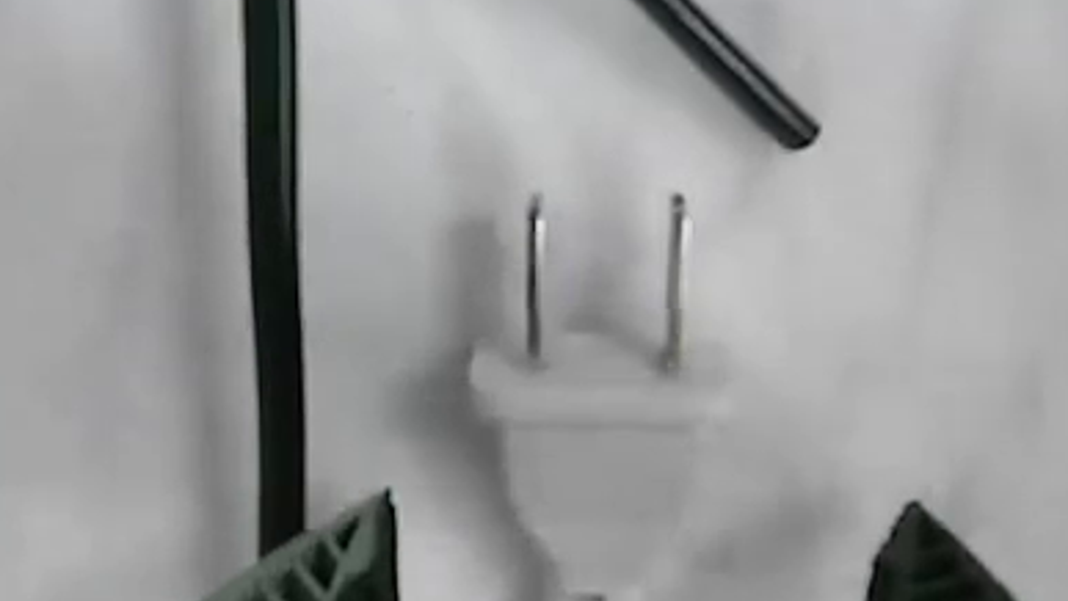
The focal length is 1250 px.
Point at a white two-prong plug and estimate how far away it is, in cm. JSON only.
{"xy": [600, 420], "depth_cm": 13.2}
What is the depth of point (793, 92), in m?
0.124
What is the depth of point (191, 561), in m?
0.143
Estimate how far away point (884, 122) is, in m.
0.125
